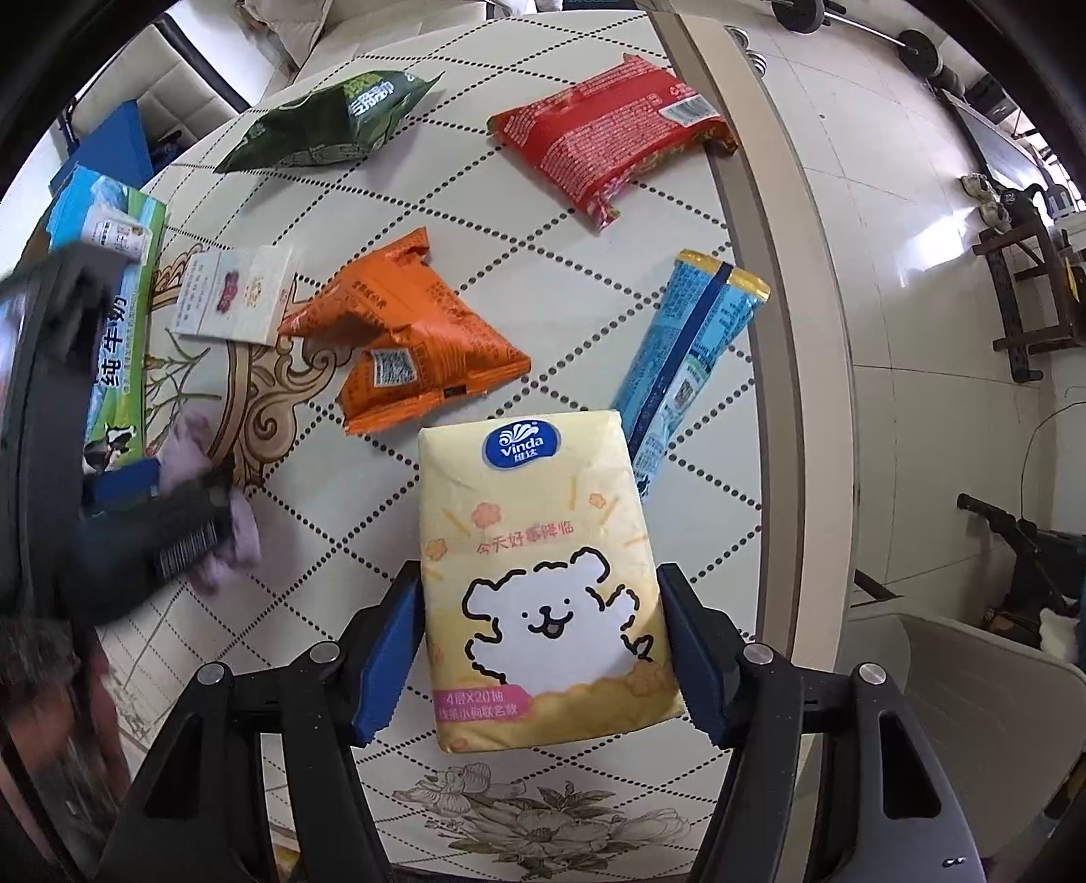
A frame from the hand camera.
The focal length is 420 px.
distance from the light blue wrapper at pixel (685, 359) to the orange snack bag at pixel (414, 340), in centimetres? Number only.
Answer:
10.3
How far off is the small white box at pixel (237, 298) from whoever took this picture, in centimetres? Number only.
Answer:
18.0
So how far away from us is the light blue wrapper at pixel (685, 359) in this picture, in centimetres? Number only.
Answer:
15.6
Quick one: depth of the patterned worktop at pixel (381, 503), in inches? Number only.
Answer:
7.5
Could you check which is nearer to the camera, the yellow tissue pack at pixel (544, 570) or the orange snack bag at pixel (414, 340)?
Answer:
yellow tissue pack
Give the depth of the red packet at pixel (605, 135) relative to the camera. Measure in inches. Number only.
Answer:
5.6
